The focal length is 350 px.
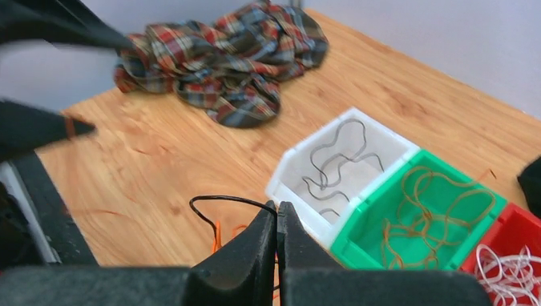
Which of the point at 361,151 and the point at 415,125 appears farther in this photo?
the point at 415,125

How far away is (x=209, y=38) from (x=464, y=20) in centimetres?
48.0

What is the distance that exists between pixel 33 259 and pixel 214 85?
14.72 inches

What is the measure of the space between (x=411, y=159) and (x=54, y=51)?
0.631 m

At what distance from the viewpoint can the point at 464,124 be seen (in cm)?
59.1

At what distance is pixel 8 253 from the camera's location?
16.63 inches

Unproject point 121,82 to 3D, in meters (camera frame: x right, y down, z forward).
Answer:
(-0.275, -0.129, 0.660)

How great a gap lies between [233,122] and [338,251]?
303mm

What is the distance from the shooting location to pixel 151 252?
17.87 inches

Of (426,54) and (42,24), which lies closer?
(42,24)

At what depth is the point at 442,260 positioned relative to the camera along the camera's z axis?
40.8 centimetres

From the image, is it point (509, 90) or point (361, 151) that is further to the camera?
point (509, 90)

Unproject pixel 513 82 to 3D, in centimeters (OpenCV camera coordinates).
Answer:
(44.3, -13.0, 59.9)

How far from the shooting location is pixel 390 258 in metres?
0.424

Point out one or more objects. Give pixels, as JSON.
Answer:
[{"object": "black cable", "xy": [229, 198]}]

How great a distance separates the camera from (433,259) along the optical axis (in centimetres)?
41.8

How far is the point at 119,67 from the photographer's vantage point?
2.109ft

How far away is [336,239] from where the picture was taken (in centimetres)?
40.2
